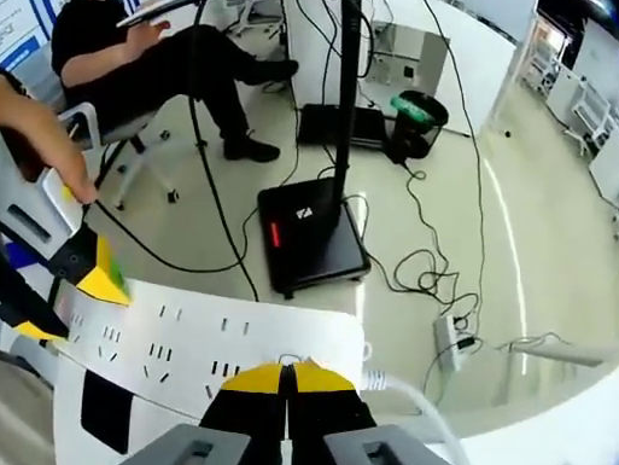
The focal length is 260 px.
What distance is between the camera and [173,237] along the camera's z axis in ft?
3.386

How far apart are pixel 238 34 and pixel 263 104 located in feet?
5.597

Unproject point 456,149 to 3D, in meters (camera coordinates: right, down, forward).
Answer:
(0.901, -0.514, 1.304)

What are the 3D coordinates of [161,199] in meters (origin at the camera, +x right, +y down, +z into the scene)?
(-0.747, -0.177, 1.129)

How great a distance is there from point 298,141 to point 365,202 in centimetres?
47.9

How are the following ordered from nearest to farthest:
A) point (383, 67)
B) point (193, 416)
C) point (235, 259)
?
1. point (193, 416)
2. point (235, 259)
3. point (383, 67)

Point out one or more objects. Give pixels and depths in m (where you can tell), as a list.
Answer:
- white cable (415, 400)
- power strip (204, 348): 0.117 m

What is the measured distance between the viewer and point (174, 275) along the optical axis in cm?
94.9

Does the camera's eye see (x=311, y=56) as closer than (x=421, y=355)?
No

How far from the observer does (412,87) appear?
1.472 meters

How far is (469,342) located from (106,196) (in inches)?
76.89

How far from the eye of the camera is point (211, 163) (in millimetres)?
1231

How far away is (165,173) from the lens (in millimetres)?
1212

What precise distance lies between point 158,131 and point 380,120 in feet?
4.652

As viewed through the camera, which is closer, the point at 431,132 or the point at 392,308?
the point at 392,308

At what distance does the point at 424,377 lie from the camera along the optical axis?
0.749 meters

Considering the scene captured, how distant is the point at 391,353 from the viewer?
0.803 m

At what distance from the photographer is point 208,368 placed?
0.111 metres
